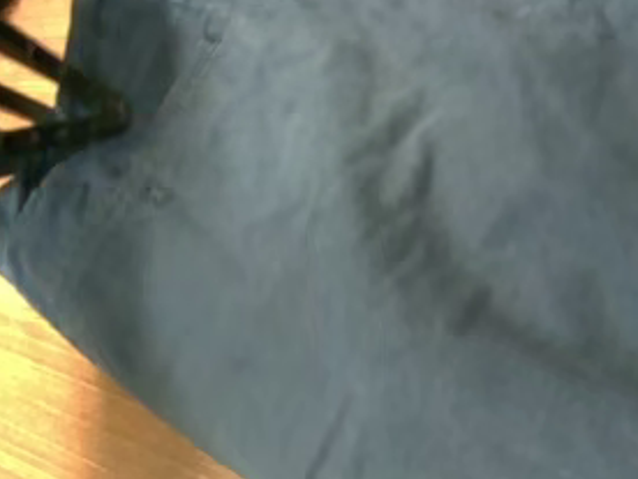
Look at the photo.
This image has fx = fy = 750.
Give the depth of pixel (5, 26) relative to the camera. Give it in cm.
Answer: 32.7 centimetres
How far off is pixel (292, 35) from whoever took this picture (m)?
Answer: 0.352 metres
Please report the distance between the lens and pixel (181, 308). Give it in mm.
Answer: 338 millimetres
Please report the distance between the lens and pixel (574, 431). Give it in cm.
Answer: 22.1 centimetres
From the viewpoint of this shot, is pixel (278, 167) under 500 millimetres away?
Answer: yes
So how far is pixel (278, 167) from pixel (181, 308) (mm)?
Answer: 74 millimetres
